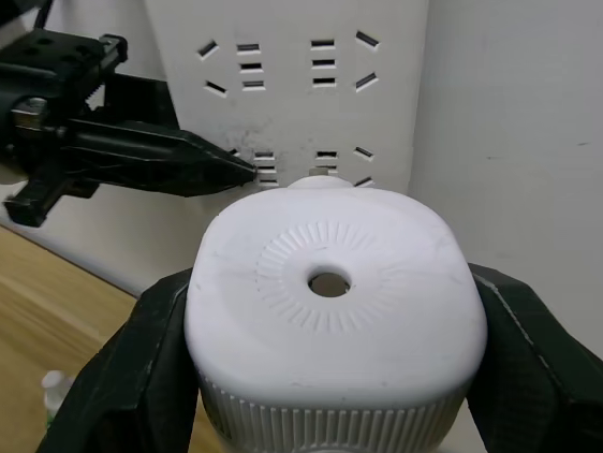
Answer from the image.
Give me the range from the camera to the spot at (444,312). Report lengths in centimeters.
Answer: 7.2 cm.
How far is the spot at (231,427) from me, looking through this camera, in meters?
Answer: 0.071 m.
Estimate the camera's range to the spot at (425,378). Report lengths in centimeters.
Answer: 6.4 cm.
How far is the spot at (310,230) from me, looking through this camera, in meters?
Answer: 0.089 m.
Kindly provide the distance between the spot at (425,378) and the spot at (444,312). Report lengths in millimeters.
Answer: 13 mm.
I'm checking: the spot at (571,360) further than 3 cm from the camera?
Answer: Yes.
